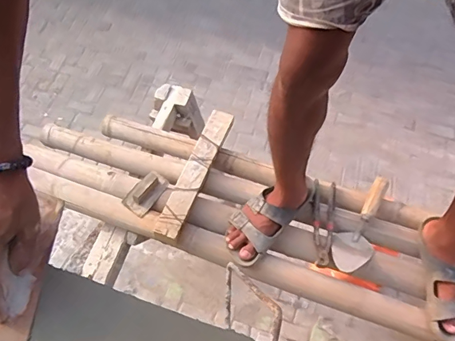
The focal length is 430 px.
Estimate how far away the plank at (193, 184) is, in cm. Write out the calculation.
Opposite edges: (225, 112), (164, 236)
True size ≈ 33.2 cm
Size in pixels = sqrt((225 - 164)^2 + (236 - 112)^2) = 138 px
Distance = focal length * true size / size in pixels = 430 * 33.2 / 138 = 103.4 cm
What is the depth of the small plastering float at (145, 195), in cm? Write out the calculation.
Opposite edges: (161, 176), (130, 211)
True size ≈ 11.4 cm
Size in pixels = sqrt((161 - 130)^2 + (211 - 176)^2) = 47 px
Distance = focal length * true size / size in pixels = 430 * 11.4 / 47 = 104.3 cm
